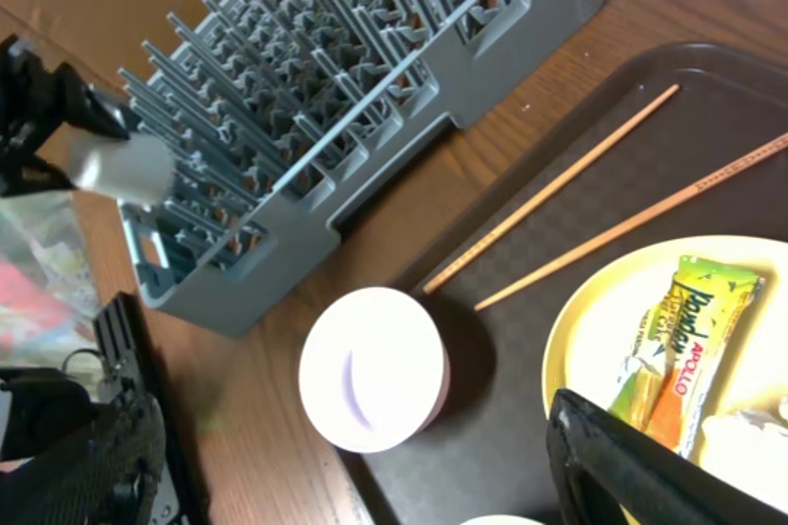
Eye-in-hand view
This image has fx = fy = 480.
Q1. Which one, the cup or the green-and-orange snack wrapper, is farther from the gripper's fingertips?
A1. the cup

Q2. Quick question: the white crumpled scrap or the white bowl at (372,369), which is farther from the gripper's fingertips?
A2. the white bowl

